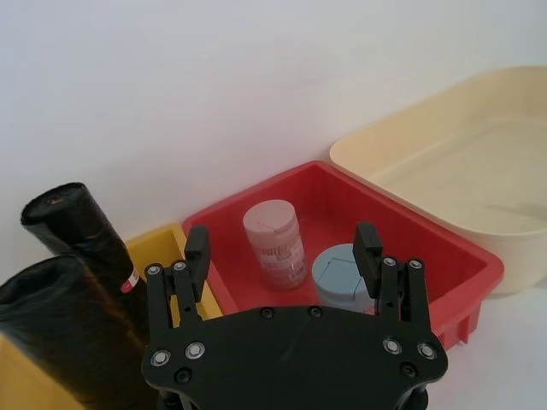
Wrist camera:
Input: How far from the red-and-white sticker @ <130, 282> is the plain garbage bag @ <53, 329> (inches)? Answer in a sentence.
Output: The 3D distance between the plain garbage bag @ <53, 329> and the red-and-white sticker @ <130, 282> comes to 4.7 inches.
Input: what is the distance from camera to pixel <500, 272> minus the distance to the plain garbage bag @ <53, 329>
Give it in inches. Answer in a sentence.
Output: From the camera, pixel <500, 272> is more distant than the plain garbage bag @ <53, 329> by 2.5 inches.
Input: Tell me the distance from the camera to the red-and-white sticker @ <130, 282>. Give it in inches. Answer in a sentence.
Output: In camera coordinates, the red-and-white sticker @ <130, 282> has a depth of 11.2 inches.
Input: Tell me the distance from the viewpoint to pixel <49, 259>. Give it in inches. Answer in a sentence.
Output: In this image, the depth of pixel <49, 259> is roughly 7.3 inches.
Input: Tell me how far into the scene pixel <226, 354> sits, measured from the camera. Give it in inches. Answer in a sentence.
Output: Seen from the camera, pixel <226, 354> lies at a depth of 4.2 inches.
